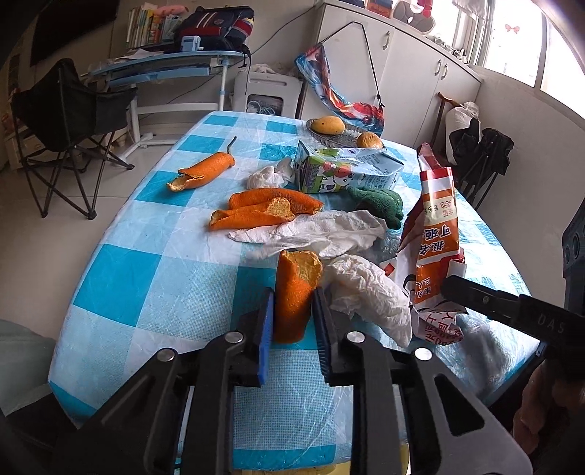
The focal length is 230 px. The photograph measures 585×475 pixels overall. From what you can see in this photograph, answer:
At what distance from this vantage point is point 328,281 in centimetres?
12.9

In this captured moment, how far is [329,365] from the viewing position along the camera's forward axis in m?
0.07

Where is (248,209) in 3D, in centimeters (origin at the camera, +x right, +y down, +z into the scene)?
(-3.2, -2.1, 16.7)

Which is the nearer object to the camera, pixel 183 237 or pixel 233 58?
pixel 183 237

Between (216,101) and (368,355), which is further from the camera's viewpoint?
(216,101)

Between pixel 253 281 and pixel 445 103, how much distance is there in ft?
5.33

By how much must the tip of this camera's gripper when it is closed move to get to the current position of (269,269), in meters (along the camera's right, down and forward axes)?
(-0.014, -0.014, 0.021)

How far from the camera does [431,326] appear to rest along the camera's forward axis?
12.1 cm

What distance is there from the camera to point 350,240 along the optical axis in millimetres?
161

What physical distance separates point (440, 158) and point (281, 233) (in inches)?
55.83

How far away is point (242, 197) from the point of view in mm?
184

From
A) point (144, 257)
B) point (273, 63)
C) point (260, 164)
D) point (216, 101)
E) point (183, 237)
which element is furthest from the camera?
point (216, 101)

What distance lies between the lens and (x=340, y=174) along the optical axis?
21.4 centimetres

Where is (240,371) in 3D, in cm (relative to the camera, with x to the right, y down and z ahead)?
(-1.7, 4.4, 6.3)

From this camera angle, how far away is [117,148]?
3.554 feet

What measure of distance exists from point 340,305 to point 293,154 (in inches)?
9.05

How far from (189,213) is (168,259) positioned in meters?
0.05

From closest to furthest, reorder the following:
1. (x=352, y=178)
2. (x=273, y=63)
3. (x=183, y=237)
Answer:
(x=183, y=237) → (x=352, y=178) → (x=273, y=63)

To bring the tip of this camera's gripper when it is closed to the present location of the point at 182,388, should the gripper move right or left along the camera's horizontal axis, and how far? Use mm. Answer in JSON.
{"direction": "left", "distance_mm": 38}

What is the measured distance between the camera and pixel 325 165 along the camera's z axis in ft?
0.67

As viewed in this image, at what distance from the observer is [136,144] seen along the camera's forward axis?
43.93 inches

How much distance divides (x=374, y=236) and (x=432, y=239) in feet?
0.16

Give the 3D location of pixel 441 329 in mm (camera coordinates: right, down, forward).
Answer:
(100, 61, 117)

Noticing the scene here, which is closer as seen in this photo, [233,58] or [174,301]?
[174,301]

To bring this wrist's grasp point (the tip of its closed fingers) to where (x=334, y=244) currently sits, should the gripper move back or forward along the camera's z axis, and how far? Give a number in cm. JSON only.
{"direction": "forward", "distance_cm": 2.7}

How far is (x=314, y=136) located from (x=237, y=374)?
1.237 feet

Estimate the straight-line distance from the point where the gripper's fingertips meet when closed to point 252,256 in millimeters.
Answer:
43
